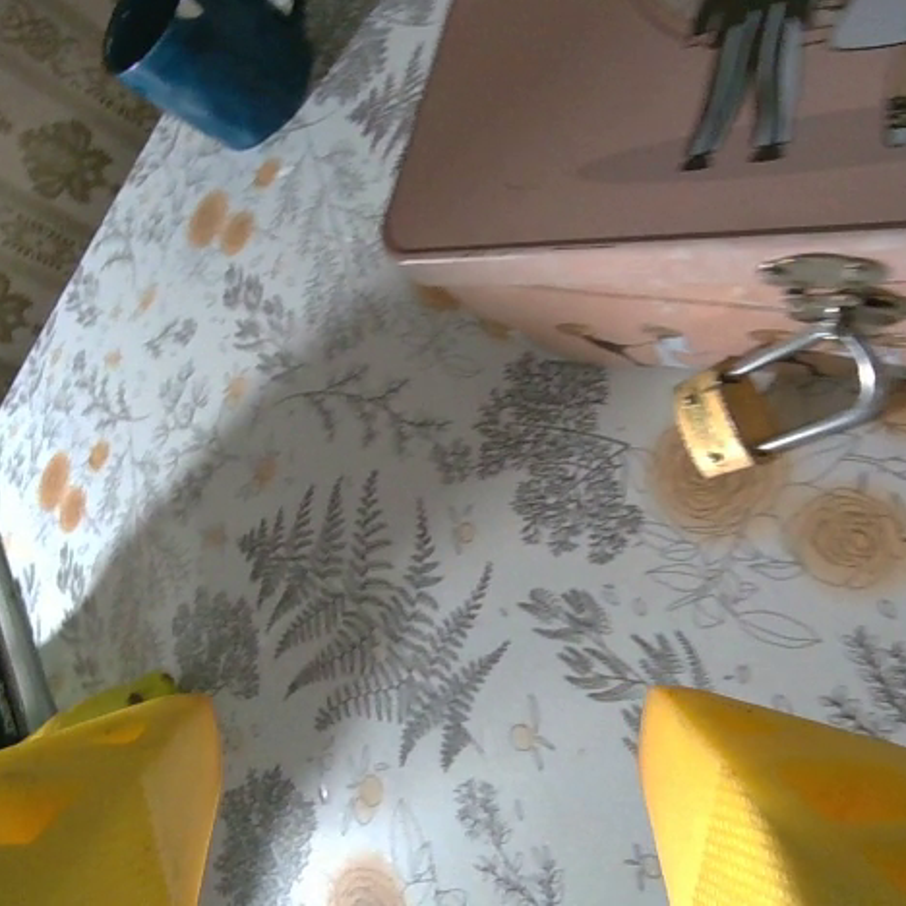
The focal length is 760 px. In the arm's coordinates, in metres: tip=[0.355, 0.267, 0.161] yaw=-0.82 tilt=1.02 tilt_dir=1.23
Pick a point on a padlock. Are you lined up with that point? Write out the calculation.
Padlock: at (721, 421)
Spot straight below the gripper: (760, 745)
Error right in the image ~ 0.013 m (measured in the arm's xy plane; from this camera angle, the point appears left of the landing spot)
Error up in the image ~ 0.081 m
Image right, in the arm's axes = (cos(yaw), sin(yaw)) = (cos(-0.82), sin(-0.82)) = (0.682, -0.731)
Image up, in the arm's axes = (-sin(yaw), cos(yaw)) = (0.731, 0.682)
Move = error right * image right + error up * image up = 0.013 * (0.682, -0.731) + 0.081 * (0.731, 0.682) = (0.068, 0.046) m
Target = tip + move = (0.355, 0.267) + (0.068, 0.046) = (0.423, 0.313) m
Distance to move = sqrt(0.068**2 + 0.046**2) = 0.082 m
Lined up (within 0.02 m)? 0.082 >= 0.02, so no
